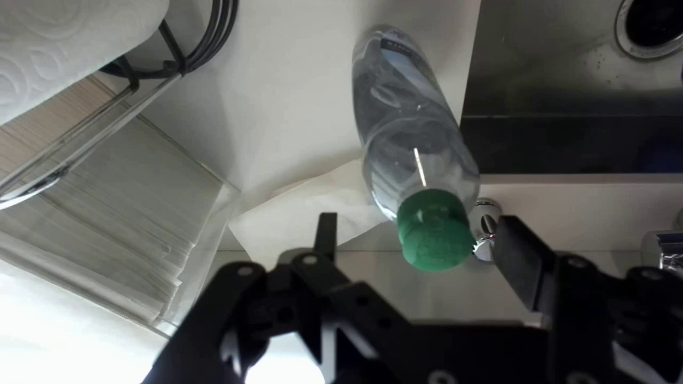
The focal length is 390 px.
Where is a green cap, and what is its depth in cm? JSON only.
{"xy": [437, 240], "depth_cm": 14.9}
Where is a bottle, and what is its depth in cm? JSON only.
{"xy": [420, 172], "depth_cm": 17.2}
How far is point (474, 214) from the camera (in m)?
0.415
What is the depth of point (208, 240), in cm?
35.2
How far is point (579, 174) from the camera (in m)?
0.425
